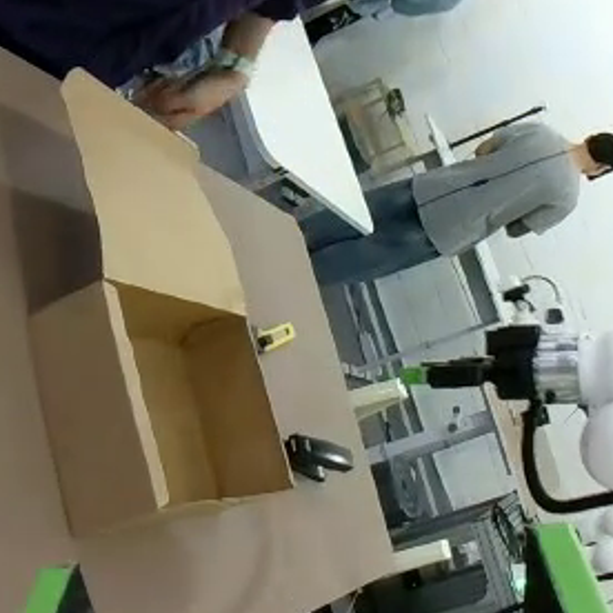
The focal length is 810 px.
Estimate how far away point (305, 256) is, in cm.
130.3
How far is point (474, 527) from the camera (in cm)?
268.1
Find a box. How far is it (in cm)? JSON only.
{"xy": [187, 436], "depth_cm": 80.1}
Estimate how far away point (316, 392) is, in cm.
115.9
